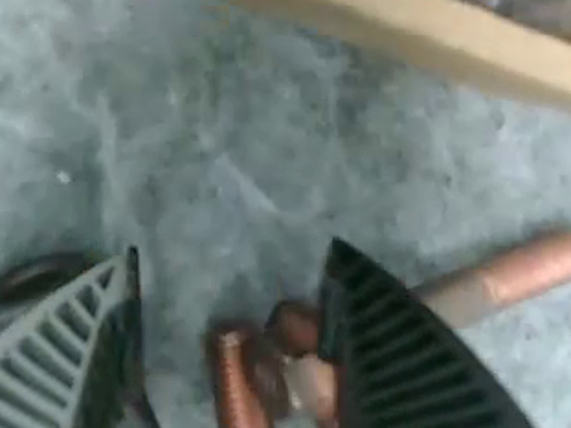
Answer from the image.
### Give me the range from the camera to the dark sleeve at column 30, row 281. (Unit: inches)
About 4.7 inches.

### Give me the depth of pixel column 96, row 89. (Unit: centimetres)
About 12.3 centimetres.

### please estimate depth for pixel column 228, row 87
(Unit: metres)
About 0.128 metres.

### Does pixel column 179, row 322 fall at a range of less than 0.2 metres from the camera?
Yep.

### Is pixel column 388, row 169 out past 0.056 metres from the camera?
Yep.

